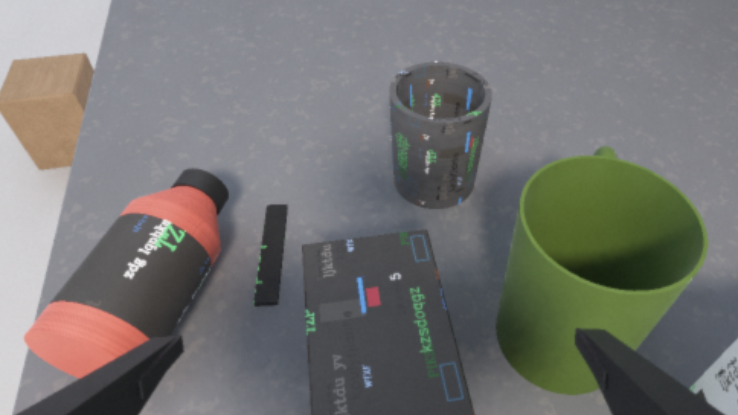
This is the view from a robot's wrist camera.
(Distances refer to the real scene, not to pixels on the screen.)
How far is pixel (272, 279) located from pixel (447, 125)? Around 132 mm
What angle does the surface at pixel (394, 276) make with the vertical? Around 90 degrees
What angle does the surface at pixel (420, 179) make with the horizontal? Around 88 degrees
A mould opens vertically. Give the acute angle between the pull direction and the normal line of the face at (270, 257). Around 0 degrees
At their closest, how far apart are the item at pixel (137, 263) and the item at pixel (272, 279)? Around 23 mm
